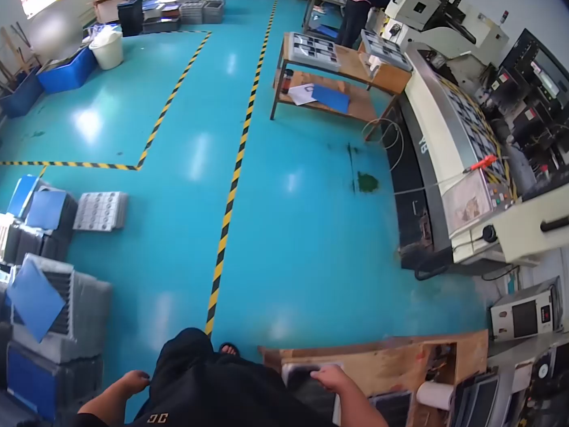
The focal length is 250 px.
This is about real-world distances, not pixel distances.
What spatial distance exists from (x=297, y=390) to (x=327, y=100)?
72.05 inches

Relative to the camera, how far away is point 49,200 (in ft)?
3.09

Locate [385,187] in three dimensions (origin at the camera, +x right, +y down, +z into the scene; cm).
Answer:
(79.7, -20.9, 184.2)

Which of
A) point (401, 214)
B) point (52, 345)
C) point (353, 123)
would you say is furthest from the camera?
point (353, 123)

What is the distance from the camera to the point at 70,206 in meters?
1.08

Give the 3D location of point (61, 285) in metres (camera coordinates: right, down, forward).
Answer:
(-0.836, 0.271, 0.634)

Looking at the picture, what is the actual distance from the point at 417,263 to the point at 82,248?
1.96 meters

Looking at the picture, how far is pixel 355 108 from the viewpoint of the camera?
1877mm

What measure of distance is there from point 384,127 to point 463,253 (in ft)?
4.53

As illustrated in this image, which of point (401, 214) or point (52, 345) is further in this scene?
point (401, 214)

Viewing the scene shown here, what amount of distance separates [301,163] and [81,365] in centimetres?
184.5

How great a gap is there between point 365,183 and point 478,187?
39.22 inches

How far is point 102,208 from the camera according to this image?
1.18m

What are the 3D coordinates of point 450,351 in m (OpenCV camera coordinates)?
(0.771, 0.590, 0.803)

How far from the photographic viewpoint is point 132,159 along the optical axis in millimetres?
1465

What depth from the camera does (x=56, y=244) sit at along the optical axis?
954 mm

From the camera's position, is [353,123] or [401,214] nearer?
[401,214]

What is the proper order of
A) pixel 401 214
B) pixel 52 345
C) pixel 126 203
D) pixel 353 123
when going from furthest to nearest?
pixel 353 123
pixel 401 214
pixel 126 203
pixel 52 345

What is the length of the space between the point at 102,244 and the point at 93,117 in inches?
46.45

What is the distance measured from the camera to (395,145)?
179.8 centimetres

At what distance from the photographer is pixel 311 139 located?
1.88 metres

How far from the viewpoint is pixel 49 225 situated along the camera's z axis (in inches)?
35.89

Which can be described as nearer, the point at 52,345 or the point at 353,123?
the point at 52,345
